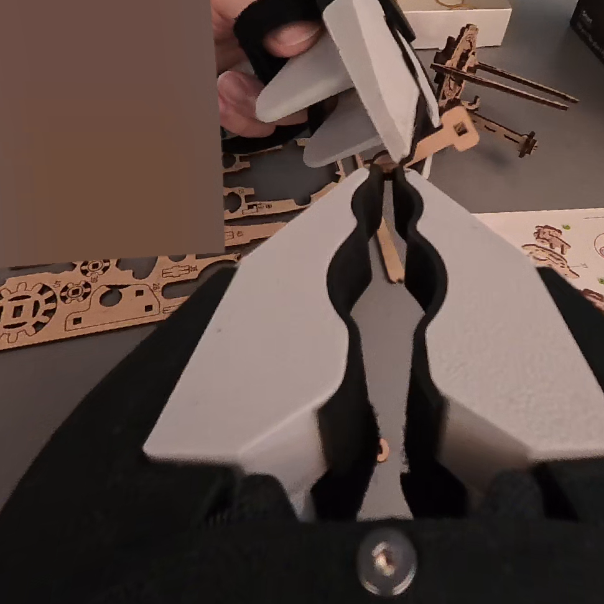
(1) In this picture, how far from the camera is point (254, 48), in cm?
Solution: About 19.1cm
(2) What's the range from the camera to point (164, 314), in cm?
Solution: About 25.1cm
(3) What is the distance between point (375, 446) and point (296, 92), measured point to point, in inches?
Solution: About 5.7in
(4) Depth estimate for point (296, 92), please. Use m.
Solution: About 0.171m
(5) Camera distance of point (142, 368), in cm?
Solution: About 8.4cm
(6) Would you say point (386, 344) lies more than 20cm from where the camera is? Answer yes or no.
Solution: Yes
